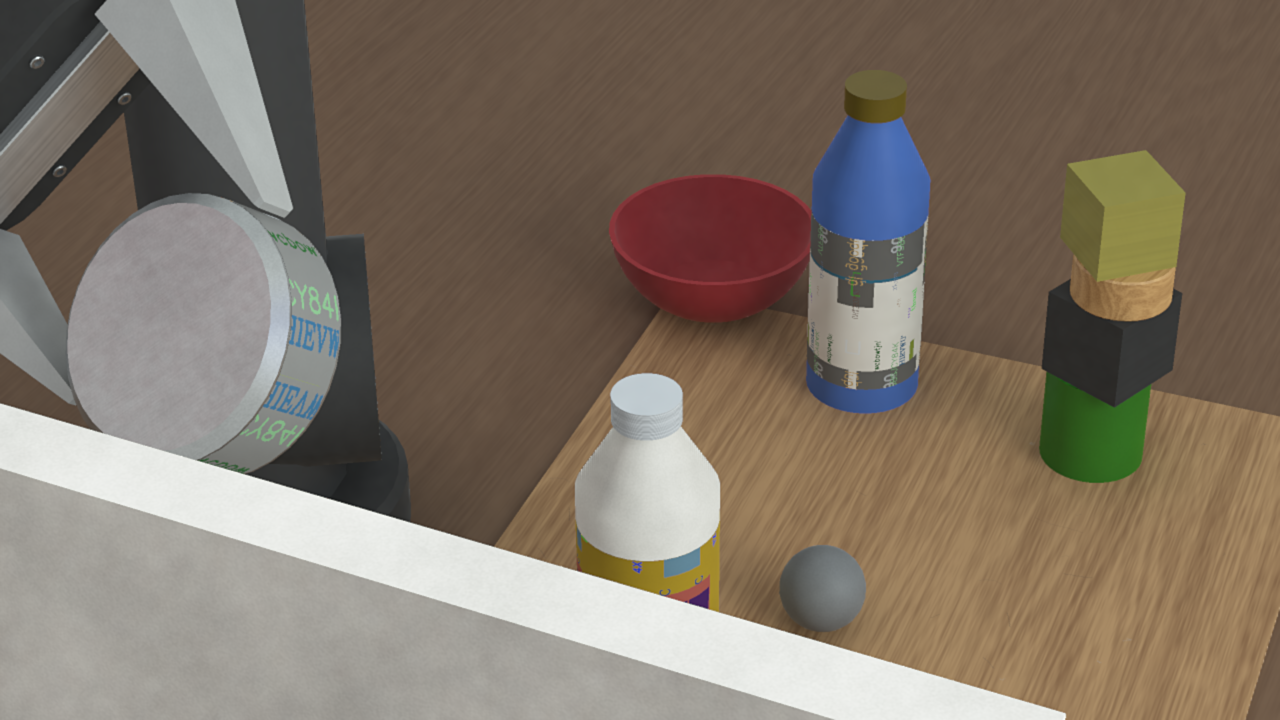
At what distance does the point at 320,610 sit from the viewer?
1.850 feet

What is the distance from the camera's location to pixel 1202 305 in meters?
1.453

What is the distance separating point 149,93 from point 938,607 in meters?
0.431

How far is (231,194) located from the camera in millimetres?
1138

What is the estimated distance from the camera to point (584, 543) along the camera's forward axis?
3.732 feet

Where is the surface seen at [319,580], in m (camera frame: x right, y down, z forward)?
(-0.067, 0.046, 0.559)

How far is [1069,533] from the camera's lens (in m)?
1.287

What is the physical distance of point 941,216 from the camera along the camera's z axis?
153.0cm

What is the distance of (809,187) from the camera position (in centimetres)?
155.8

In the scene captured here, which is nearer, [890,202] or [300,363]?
[300,363]

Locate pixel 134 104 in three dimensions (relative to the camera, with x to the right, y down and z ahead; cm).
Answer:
(-21.3, -10.8, 112.5)

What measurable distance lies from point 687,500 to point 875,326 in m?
0.253

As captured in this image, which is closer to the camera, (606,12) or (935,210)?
(935,210)

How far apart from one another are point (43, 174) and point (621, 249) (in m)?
0.566

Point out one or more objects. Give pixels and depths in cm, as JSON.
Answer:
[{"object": "bowl", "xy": [712, 245], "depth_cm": 148.3}, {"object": "bottle", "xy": [868, 254], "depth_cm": 131.4}]

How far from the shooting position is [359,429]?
3.975 feet

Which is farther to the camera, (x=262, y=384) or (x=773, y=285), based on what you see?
(x=773, y=285)

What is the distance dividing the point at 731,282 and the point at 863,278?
0.093 metres
